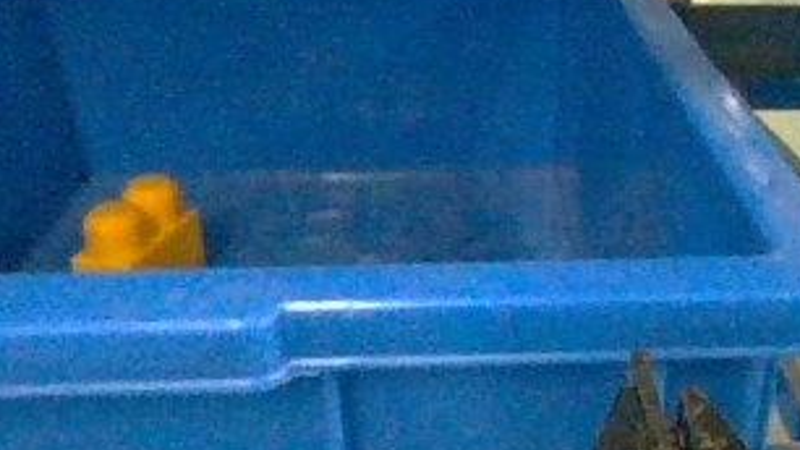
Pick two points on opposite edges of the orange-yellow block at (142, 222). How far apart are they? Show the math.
Physical size ≈ 5.7 cm
Endpoints: (85, 225), (200, 220)
Size in pixels = √((200 - 85)² + (225 - 220)²) = 115 px
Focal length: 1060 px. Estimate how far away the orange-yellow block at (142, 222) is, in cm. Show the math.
Distance = focal length × physical size / size in pixels = 1060 × 5.7 / 115 = 52.5 cm
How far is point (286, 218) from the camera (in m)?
0.629
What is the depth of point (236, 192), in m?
0.660
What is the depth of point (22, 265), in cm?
57.5
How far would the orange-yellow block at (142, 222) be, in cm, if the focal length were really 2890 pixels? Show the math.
Distance = focal length × physical size / size in pixels = 2890 × 5.7 / 115 = 143.2 cm
